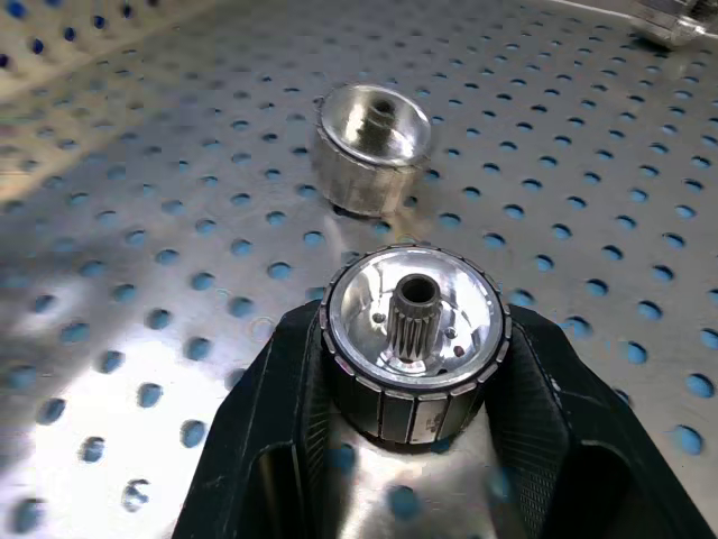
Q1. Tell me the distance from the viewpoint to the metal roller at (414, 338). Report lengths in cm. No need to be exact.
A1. 8 centimetres

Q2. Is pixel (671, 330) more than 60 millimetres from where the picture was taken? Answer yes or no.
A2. yes

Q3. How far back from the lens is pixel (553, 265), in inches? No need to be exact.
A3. 5 inches

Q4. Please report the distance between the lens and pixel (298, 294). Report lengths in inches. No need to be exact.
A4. 5 inches

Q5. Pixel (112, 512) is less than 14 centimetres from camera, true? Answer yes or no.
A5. yes

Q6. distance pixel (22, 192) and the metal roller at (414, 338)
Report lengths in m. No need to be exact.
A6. 0.14 metres

